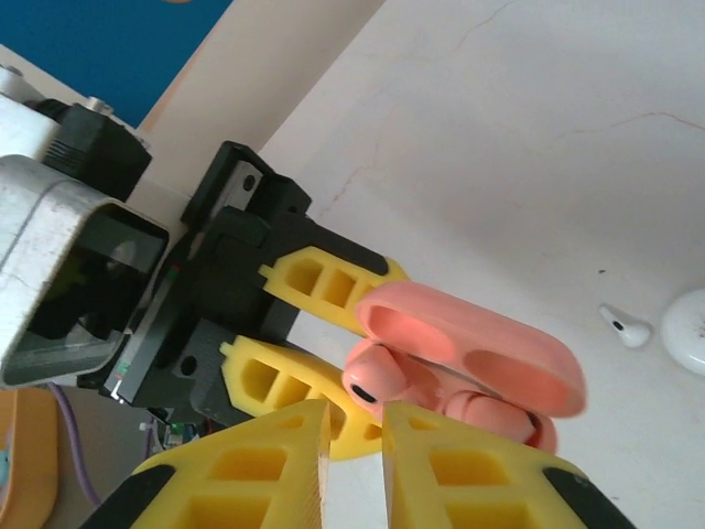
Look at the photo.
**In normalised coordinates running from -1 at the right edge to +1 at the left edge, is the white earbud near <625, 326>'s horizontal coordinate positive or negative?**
negative

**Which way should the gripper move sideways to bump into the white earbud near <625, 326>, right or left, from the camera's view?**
right

